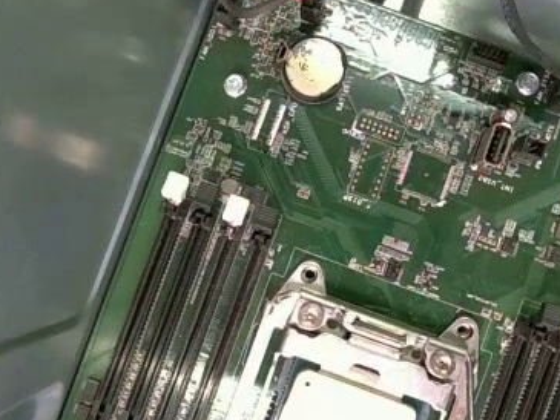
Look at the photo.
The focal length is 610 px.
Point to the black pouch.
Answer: I don't see the black pouch anywhere in the frame.
Checking: how far is the spot at <276, 201> from my camera right now?
Answer: approximately 208 millimeters
Locate the cpu cover with one point.
Answer: <362, 348>
Locate the motherboard with one point.
Answer: <431, 173>
